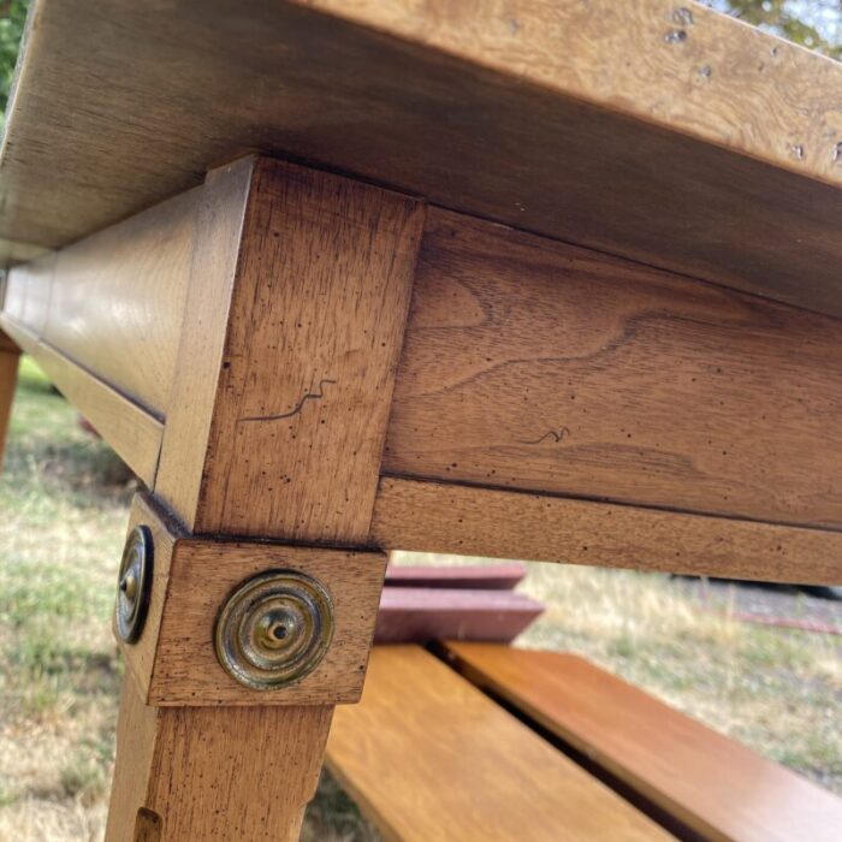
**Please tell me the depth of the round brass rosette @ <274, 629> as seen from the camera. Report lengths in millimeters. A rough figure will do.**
404

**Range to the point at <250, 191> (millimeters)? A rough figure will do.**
392

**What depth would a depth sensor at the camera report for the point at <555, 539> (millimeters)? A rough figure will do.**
456

